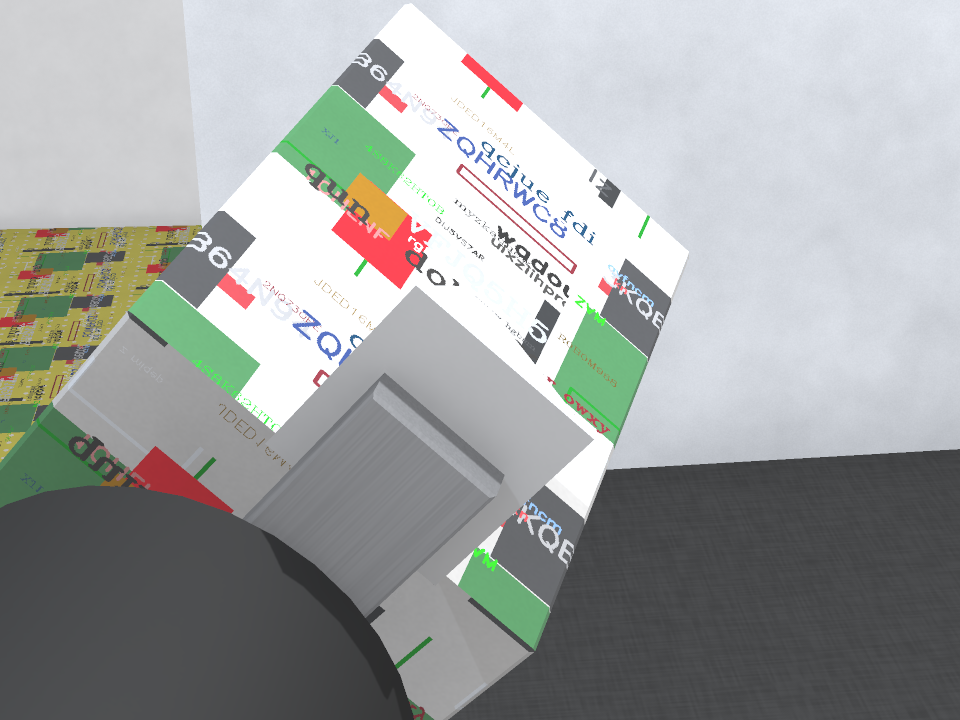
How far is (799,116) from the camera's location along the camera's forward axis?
0.82 metres

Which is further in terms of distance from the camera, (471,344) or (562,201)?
(562,201)

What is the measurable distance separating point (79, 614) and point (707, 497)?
67.3cm

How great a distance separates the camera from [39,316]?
114.73 inches

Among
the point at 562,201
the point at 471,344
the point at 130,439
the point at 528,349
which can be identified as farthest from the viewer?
the point at 562,201

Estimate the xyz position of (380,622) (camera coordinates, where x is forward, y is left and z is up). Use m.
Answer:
(0.264, 0.015, -0.038)

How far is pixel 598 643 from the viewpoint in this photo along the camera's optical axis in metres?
0.74

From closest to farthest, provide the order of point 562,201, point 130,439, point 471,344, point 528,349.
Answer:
point 471,344
point 130,439
point 528,349
point 562,201

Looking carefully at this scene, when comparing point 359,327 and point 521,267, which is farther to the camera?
point 521,267

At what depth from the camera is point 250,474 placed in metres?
0.26

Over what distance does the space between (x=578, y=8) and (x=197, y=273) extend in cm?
55.4

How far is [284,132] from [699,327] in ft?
0.71

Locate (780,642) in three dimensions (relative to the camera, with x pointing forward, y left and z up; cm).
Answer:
(73.5, -12.2, -11.5)

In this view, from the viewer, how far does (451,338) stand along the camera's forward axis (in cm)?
21.1

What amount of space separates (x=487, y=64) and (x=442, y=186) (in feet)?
1.61

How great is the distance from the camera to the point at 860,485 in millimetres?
861

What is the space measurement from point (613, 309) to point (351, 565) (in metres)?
0.12

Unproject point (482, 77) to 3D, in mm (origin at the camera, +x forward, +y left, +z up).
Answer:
(351, 0, 55)

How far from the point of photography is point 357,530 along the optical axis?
0.22m

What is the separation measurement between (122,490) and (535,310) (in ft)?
0.36

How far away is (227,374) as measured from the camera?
0.829 feet

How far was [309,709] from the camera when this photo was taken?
0.20 metres
